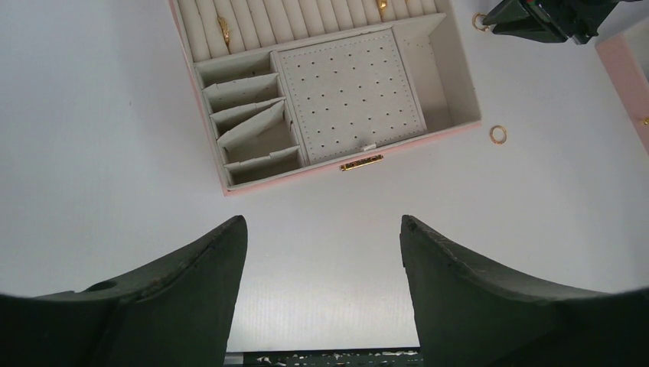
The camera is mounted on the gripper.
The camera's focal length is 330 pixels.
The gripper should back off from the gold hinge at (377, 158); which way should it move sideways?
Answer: left
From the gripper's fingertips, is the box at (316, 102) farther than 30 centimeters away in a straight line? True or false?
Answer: false
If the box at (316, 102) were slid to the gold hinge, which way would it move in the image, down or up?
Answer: down
